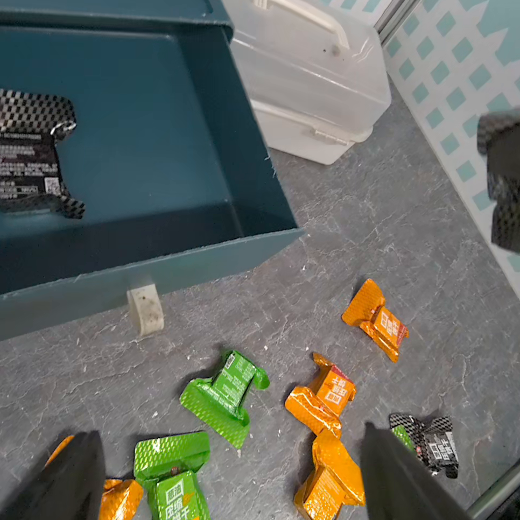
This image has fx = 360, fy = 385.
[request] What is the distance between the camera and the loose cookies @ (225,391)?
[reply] It's roughly 34.7 centimeters from the lens.
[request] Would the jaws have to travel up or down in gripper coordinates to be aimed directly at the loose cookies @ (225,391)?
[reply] Go down.
